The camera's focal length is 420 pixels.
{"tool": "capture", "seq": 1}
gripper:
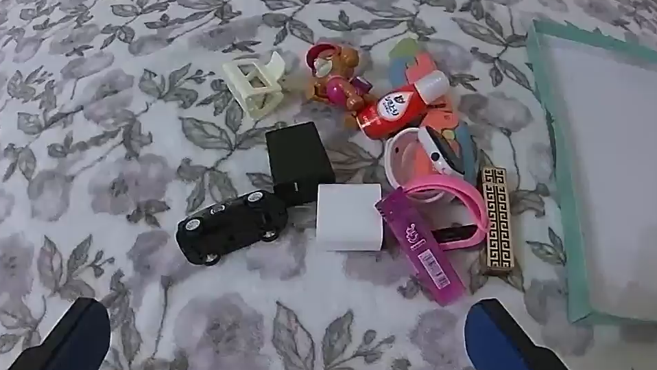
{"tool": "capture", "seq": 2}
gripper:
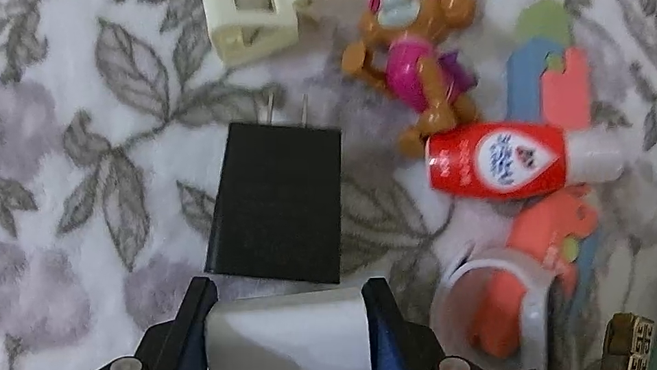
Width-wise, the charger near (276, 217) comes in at 3.9 cm.
